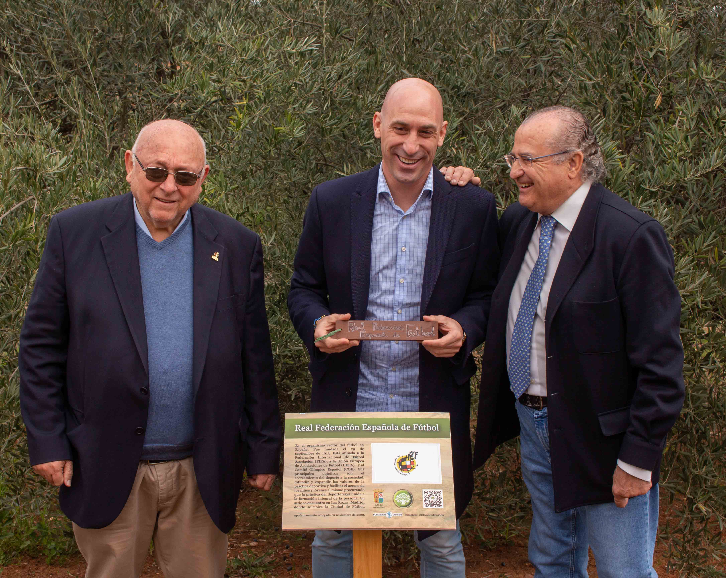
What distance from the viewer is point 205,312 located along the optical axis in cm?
305

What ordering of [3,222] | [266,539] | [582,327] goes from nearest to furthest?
[582,327], [3,222], [266,539]

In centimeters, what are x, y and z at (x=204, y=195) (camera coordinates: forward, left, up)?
(419, 99, 58)

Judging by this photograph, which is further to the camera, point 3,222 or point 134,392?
point 3,222

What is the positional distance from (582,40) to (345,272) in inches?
103

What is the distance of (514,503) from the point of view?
4.70 meters

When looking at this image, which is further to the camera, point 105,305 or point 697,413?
point 697,413

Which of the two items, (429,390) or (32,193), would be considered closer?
(429,390)

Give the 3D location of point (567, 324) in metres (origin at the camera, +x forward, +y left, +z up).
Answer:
(2.94, -0.89, -0.15)

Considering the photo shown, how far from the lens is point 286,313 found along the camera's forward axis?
4.38 meters

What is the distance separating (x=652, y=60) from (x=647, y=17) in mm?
253

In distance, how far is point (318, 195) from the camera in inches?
139

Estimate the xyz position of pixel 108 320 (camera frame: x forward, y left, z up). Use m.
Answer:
(2.92, 1.10, -0.14)

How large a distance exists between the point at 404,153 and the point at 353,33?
7.89 ft

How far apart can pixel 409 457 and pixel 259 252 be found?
4.08 feet

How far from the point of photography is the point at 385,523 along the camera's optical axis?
2.77 metres

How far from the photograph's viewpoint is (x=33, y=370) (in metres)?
2.91

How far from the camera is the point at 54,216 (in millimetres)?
3031

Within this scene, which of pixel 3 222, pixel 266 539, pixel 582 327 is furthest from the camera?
pixel 266 539

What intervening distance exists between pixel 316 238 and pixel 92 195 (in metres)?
1.56

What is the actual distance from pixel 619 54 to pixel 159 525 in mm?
3755

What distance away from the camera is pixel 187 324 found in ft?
10.00

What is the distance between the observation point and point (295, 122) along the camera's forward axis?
13.7ft
